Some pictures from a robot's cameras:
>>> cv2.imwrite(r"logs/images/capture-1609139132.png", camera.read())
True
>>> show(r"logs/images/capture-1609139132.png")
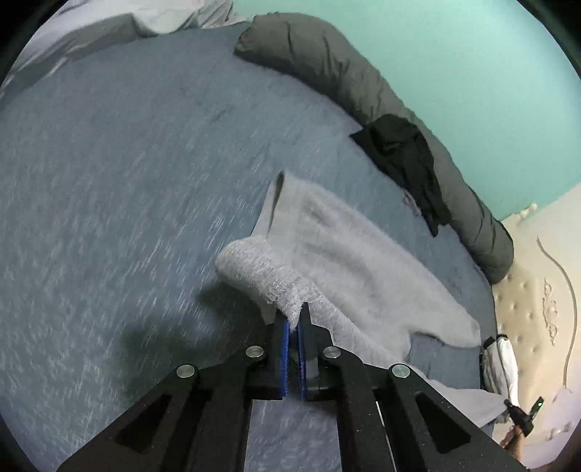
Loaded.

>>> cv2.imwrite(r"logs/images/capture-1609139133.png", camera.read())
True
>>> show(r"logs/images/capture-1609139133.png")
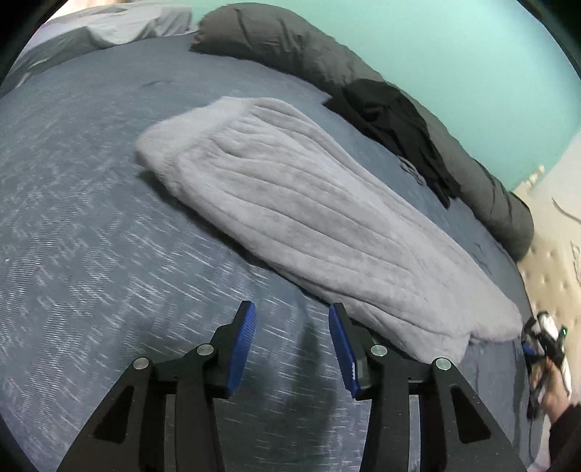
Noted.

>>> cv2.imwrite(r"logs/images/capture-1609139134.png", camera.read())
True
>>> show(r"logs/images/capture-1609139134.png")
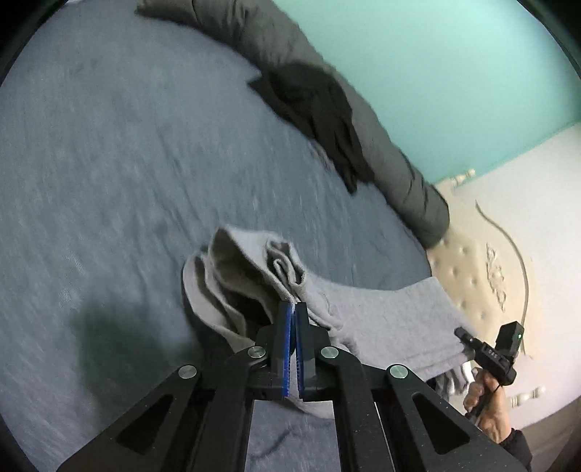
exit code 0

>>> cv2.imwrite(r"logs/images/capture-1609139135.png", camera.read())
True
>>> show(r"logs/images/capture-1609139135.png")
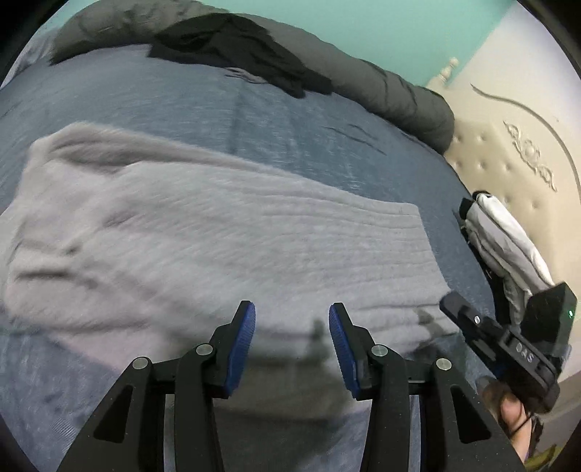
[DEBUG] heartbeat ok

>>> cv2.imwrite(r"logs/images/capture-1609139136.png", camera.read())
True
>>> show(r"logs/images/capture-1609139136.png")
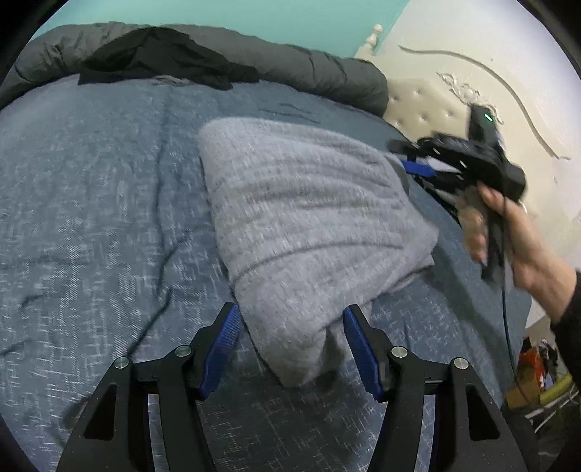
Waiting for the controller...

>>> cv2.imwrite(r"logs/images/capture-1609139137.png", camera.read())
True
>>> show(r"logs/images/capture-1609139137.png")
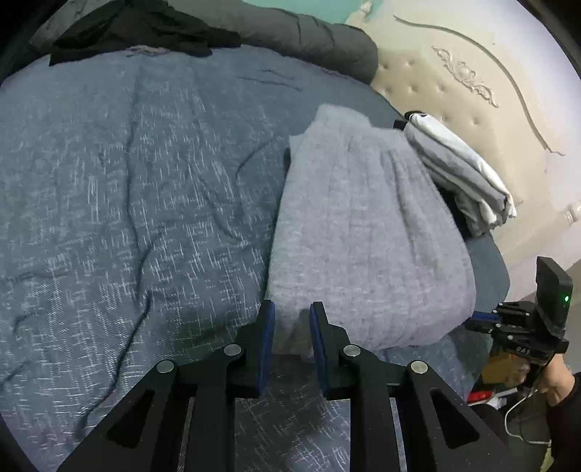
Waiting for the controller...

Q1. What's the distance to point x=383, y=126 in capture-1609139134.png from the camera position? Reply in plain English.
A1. Roughly 0.938 meters.

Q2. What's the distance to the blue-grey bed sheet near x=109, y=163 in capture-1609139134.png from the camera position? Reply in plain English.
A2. 0.172 meters, roughly.

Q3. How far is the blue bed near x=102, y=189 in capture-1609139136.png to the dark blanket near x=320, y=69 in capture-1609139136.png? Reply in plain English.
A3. Just about 0.879 meters.

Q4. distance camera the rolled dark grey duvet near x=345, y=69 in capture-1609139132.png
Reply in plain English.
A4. Depth: 0.531 meters.

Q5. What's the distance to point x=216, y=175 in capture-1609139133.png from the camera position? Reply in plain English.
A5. About 0.143 meters from the camera.

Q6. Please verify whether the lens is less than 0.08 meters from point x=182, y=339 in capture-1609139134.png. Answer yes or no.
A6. No.

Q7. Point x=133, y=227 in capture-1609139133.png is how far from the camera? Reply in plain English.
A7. 0.122 meters from the camera.

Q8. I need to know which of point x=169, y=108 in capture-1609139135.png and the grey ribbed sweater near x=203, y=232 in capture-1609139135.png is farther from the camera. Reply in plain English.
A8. The more distant is point x=169, y=108 in capture-1609139135.png.

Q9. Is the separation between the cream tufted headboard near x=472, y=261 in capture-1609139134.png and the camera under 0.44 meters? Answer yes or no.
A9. No.

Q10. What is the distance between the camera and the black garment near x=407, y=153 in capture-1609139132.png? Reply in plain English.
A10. The black garment near x=407, y=153 in capture-1609139132.png sits about 0.623 meters away.

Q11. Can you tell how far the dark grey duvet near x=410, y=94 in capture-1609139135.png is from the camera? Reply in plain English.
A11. I'd say 0.656 meters.

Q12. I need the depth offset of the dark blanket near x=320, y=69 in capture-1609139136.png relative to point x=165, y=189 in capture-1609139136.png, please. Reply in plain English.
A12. 0.487 meters more distance.

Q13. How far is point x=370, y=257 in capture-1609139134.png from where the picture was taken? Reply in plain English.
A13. Approximately 0.602 meters.

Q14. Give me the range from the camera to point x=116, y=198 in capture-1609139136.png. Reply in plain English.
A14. 0.156 meters from the camera.

